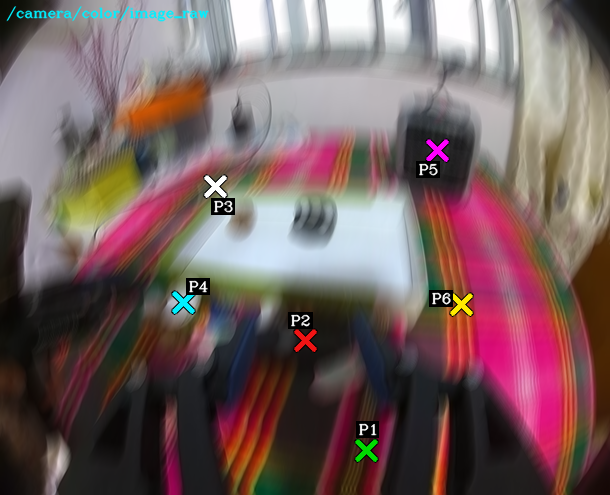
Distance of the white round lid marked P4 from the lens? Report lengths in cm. About 17 cm
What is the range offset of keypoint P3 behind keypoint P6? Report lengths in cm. About 21 cm
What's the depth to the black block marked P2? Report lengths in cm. About 15 cm
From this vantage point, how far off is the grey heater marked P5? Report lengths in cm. About 24 cm
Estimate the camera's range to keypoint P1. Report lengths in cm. About 11 cm
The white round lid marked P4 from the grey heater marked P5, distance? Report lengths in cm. About 33 cm
